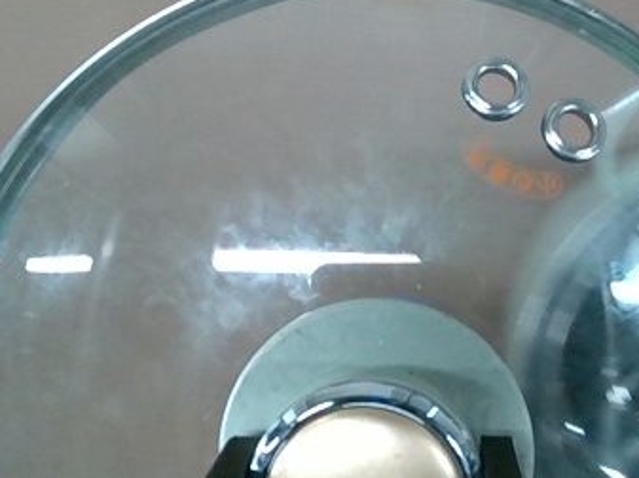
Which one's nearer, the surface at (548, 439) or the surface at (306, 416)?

the surface at (306, 416)

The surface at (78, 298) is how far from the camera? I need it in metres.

around 0.223 meters

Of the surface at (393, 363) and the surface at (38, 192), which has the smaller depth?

the surface at (393, 363)

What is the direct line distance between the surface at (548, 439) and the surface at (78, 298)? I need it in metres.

around 0.149 meters

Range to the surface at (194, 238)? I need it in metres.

around 0.222 meters

